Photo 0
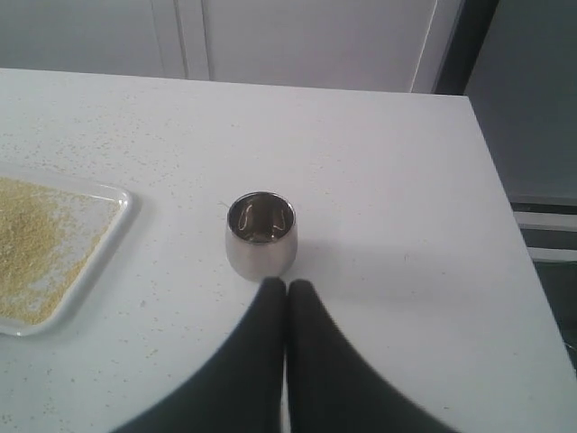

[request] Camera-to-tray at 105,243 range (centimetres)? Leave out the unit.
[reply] 50
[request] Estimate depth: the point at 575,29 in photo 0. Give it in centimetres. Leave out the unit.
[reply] 95
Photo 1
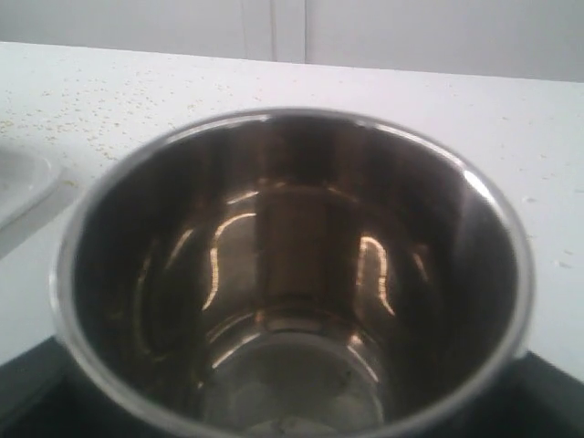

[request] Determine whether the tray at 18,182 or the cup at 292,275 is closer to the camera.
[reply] cup
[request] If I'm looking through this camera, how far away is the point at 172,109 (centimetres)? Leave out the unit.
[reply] 34
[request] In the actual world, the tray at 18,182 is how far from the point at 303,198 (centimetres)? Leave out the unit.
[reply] 20
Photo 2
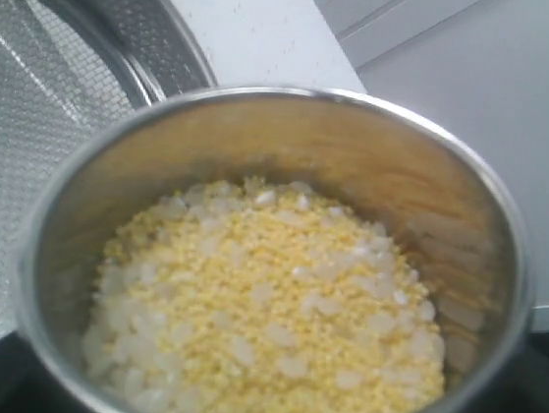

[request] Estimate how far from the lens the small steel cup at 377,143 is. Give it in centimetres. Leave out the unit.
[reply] 10
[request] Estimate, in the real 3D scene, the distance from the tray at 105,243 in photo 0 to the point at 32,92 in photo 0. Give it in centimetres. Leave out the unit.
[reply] 36
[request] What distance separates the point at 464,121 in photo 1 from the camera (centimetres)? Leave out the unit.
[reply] 31
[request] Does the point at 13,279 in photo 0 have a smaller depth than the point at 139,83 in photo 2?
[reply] Nope
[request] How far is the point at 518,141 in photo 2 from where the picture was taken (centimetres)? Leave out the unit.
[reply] 79
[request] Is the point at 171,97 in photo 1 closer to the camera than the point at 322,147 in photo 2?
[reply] Nope
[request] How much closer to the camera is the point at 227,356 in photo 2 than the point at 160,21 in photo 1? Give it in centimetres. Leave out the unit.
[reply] 85
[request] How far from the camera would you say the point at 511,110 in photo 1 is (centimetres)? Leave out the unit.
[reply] 32
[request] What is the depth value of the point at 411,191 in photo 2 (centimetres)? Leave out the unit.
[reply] 10
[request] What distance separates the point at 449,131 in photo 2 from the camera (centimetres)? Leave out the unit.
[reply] 85
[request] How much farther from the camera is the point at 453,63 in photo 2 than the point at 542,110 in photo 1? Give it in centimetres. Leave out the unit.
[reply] 47
